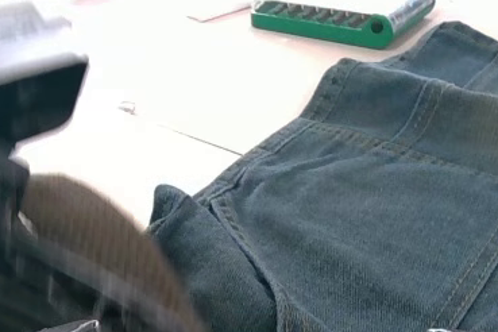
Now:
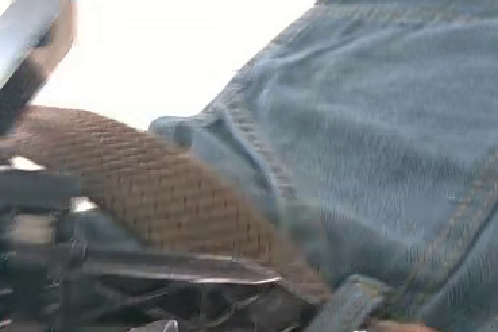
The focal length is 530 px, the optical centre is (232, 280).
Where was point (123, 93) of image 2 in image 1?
[130, 163]
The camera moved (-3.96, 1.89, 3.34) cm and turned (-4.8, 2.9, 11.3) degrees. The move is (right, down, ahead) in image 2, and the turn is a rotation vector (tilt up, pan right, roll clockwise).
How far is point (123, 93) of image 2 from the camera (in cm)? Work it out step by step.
In image 1: (130, 163)
Lens distortion: small
Corrected for the turn = (130, 163) rotated by (4.8, -2.9, -11.3) degrees = (73, 140)
Shift in x = 73 - 123 = -50 px
Pixels from centre = 73 - 232 = -159 px
Depth = (focal length * move right - pixels from centre * move ahead) / shift = (530 * (-3.96) - (-159) * 3.34) / (-50) = (-2098.8 - (-531.06)) / (-50) = -1567.74 / (-50) = 31.4 cm
